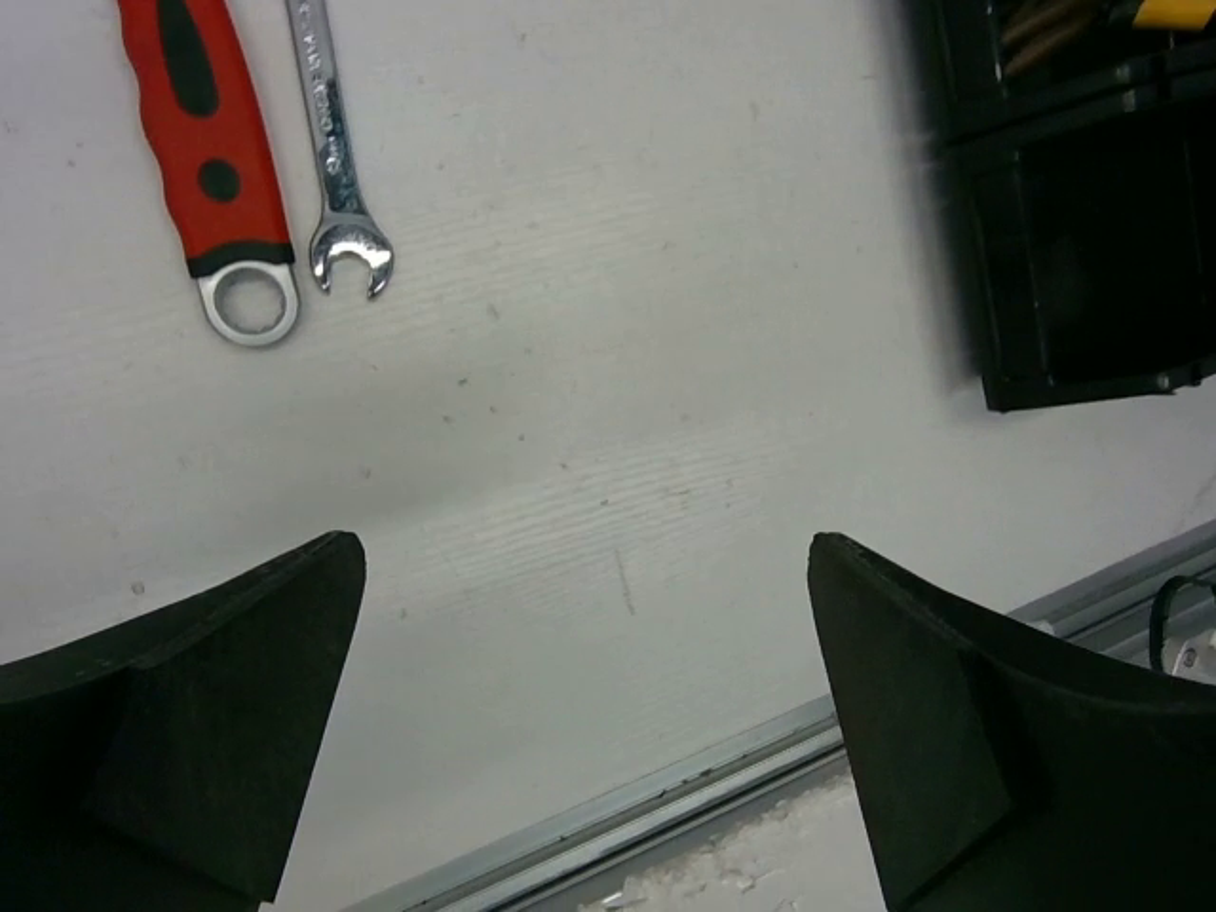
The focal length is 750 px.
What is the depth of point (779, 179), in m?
0.32
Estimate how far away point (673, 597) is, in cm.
32.2
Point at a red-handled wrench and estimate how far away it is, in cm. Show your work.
Location: (200, 113)
Edges: (163, 180), (270, 152)
Size in pixels = sqrt((270 - 163)**2 + (180 - 152)**2) = 111 px
Physical size ~ 3.4 cm
Depth = focal length * physical size / size in pixels = 750 * 3.4 / 111 = 23.0 cm
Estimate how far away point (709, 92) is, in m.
0.31
